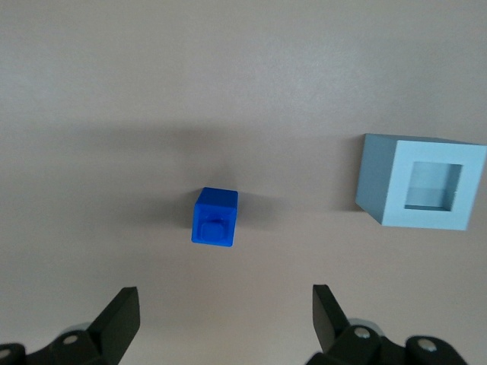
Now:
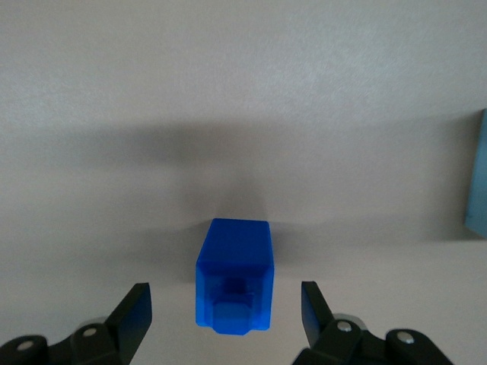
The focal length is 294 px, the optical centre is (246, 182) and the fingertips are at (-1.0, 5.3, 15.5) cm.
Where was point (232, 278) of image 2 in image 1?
[214, 214]
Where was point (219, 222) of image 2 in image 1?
[207, 188]
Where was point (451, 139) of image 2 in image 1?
[347, 150]
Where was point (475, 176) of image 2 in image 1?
[361, 173]
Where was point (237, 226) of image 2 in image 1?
[218, 192]
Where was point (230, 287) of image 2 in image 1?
[212, 219]
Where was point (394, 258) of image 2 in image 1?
[313, 220]
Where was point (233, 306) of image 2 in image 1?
[214, 226]
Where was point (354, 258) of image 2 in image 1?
[289, 219]
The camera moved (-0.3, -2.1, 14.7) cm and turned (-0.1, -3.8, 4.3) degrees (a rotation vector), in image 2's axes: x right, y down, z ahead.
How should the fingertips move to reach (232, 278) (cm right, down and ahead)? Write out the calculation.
Same point in image 1: (214, 214)
Lens distortion: small
Without the rotation = (214, 214) rotated by (0.1, 3.8, -4.3) degrees = (236, 215)
Disparity in y = 215 - 278 = -63 px
Pixels from centre = 215 - 182 = 33 px
Depth = (focal length × move down - pixels from centre × move ahead) / disparity = (294 × (-2.1) - 33 × 14.7) / (-63) = (-617.4 - 485.1) / (-63) = -1102.5 / (-63) = 17.5 cm
Right of the camera = (x - centre x) × depth / focal length = (232 - 246) × 17.5 / 294 = -0.8 cm
Down from the camera = (y - centre y) × depth / focal length = (278 - 182) × 17.5 / 294 = 5.7 cm
Offset = (right, down, depth) - fingertips = (-0.8, 5.7, 17.5) - (-1.0, 5.3, 15.5) = (0.2, 0.4, 2.0) cm
Between the fingers? no
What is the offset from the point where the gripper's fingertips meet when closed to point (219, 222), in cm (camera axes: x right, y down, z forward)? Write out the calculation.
Same point in image 1: (207, 188)
Lens distortion: small
Without the rotation = (207, 188) rotated by (0.1, 3.8, -4.3) degrees = (227, 190)
Disparity in y = 190 - 222 = -32 px
Pixels from centre = 190 - 182 = 8 px
Depth = (focal length × move down - pixels from centre × move ahead) / disparity = (294 × (-2.1) - 8 × 14.7) / (-32) = (-617.4 - 117.6) / (-32) = -735 / (-32) = 23.0 cm
Right of the camera = (x - centre x) × depth / focal length = (219 - 246) × 23.0 / 294 = -2.1 cm
Down from the camera = (y - centre y) × depth / focal length = (222 - 182) × 23.0 / 294 = 3.1 cm
Offset = (right, down, depth) - fingertips = (-2.1, 3.1, 23.0) - (-1.0, 5.3, 15.5) = (-1.1, -2.2, 7.5) cm
Between the fingers? no
